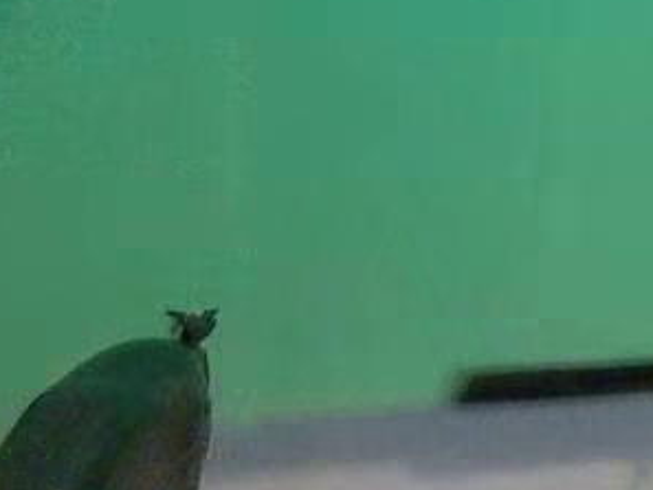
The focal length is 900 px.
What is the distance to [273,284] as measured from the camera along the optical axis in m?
0.28

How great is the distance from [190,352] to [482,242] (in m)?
0.21

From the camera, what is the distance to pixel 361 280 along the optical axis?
28.9 centimetres

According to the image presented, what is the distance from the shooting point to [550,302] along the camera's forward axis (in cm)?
31.0

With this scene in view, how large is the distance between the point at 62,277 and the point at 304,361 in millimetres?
80

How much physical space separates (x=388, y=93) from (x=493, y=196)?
51mm

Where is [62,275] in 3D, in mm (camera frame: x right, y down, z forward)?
(-75, 9, 267)

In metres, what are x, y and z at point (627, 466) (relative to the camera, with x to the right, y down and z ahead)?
(0.128, 0.095, 0.371)

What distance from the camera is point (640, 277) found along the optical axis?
1.031ft

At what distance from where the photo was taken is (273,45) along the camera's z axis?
249 mm

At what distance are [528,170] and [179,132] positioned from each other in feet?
0.36

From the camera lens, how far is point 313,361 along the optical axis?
299 mm

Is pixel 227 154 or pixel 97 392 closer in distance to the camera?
pixel 97 392

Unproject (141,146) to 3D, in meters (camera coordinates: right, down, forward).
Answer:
(-0.050, -0.027, 0.254)

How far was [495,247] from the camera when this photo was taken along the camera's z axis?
294mm

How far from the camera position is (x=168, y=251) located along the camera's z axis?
0.27 meters

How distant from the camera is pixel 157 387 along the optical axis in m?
0.08

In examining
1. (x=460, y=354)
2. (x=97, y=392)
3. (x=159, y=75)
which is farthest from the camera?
(x=460, y=354)

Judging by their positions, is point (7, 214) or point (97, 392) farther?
point (7, 214)

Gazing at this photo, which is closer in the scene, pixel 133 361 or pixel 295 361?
pixel 133 361

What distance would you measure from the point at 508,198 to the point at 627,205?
0.04 metres

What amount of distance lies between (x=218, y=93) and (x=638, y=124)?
0.437ft

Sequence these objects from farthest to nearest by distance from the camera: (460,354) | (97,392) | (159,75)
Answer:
(460,354), (159,75), (97,392)
